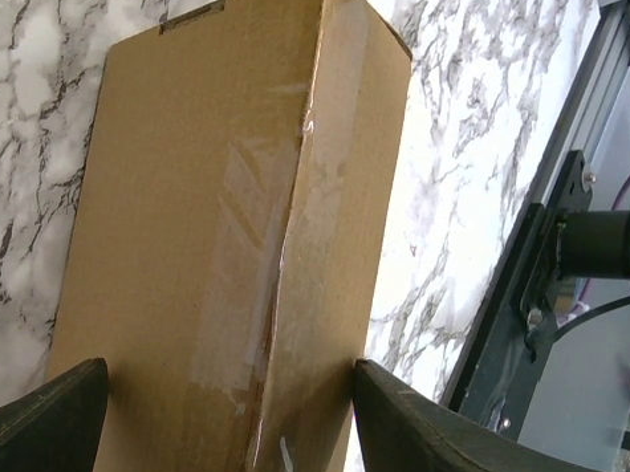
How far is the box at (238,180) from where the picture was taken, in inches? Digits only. 4.8
